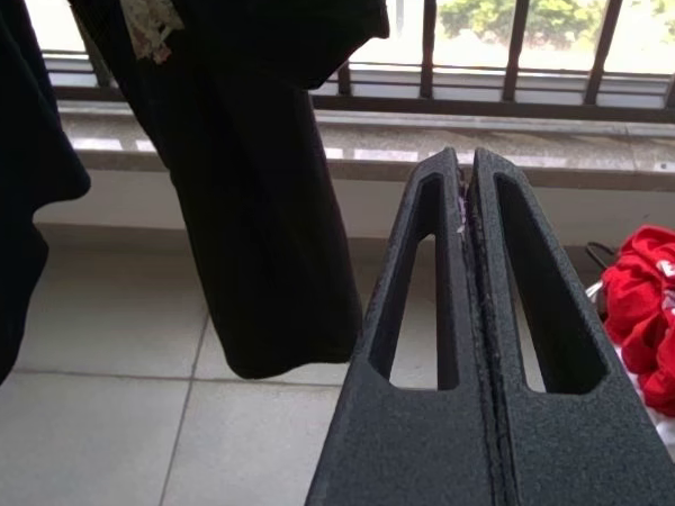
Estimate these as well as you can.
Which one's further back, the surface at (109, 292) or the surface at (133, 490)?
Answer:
The surface at (109, 292)
